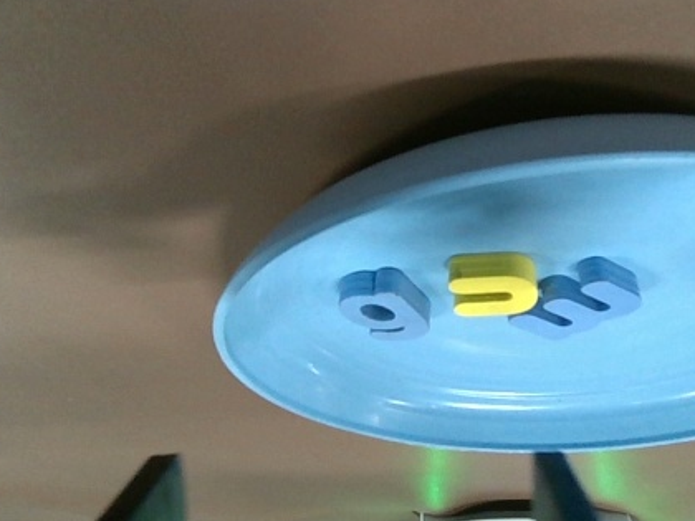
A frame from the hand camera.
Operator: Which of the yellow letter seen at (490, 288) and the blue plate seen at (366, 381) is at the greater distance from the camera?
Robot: the blue plate
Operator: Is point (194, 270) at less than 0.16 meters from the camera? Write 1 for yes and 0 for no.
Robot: 0
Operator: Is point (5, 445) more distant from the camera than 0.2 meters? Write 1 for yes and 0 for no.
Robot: 1
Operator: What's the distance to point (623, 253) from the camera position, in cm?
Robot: 16.7 centimeters
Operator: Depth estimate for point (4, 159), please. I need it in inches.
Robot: 6.3 inches
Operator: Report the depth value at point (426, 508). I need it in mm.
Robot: 562 millimeters
